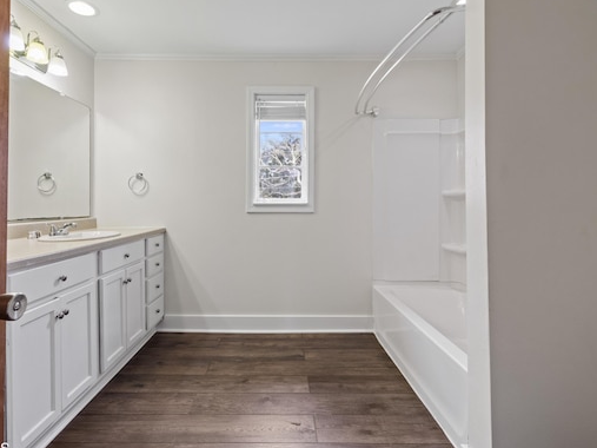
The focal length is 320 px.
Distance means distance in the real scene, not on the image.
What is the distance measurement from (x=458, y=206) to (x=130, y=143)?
111 inches

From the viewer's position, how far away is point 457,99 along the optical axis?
2793 millimetres

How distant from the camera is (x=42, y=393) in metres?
1.30

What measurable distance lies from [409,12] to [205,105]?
164 centimetres

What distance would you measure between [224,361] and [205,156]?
161 centimetres

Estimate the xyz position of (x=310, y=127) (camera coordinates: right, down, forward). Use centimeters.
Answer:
(9, -81, 272)

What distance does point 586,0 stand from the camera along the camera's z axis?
98 centimetres

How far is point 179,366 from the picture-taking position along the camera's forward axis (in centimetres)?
213

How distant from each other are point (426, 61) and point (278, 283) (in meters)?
2.25

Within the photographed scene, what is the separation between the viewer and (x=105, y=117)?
103 inches

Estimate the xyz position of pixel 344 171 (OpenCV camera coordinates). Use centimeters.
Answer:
(38, -45, 277)

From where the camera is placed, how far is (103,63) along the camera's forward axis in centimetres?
261

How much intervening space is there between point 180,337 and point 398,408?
1.70 meters

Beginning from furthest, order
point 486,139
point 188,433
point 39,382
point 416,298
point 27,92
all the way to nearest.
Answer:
1. point 416,298
2. point 27,92
3. point 188,433
4. point 39,382
5. point 486,139

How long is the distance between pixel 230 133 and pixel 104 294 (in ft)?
5.14

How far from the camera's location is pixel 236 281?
2.73 meters

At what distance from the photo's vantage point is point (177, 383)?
1910mm

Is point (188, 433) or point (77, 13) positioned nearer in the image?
point (188, 433)

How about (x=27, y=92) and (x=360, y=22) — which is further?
(x=360, y=22)

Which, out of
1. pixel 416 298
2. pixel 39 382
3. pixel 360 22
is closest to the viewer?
pixel 39 382

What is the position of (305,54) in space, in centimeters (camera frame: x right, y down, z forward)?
(5, -140, 267)

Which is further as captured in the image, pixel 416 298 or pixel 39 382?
pixel 416 298

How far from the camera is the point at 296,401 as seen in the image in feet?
5.81
